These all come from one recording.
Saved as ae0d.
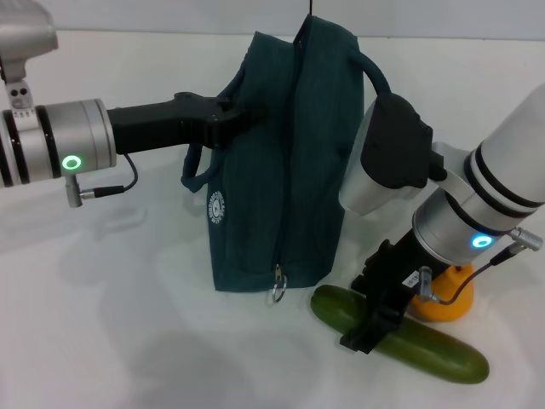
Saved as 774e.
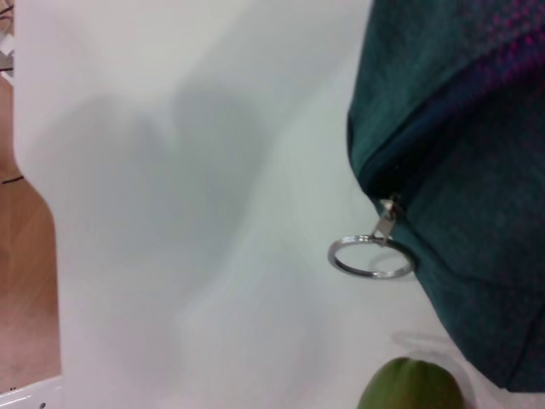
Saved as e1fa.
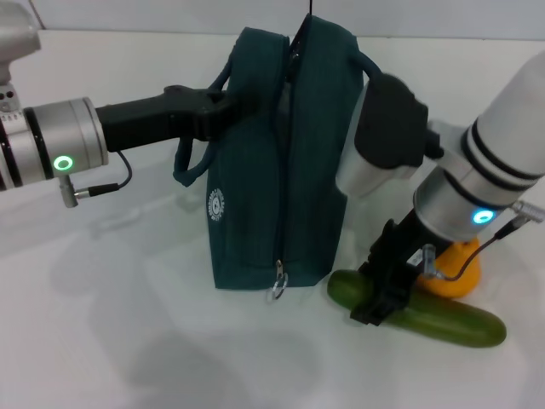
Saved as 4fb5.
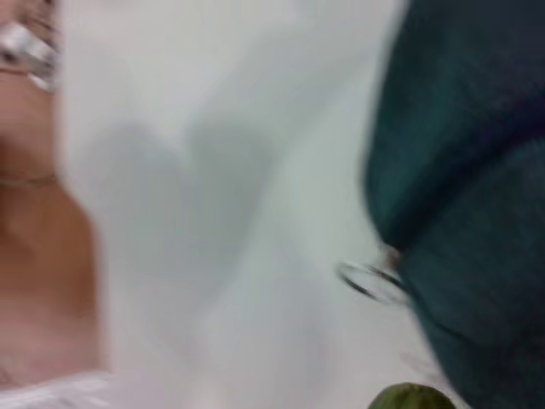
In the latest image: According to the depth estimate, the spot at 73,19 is 40.2 cm from the camera.
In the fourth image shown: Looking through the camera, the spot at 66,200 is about 132.0 cm away.
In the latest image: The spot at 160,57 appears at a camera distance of 37.2 cm.
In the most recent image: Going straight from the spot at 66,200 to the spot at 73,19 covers 100.2 cm.
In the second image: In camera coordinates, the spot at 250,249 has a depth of 25.9 cm.
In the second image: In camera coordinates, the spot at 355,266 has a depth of 24.6 cm.
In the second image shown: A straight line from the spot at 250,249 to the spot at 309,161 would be 5.6 cm long.
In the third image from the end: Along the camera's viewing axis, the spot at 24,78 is 33.3 cm out.
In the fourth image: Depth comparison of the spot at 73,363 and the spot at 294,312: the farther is the spot at 73,363.
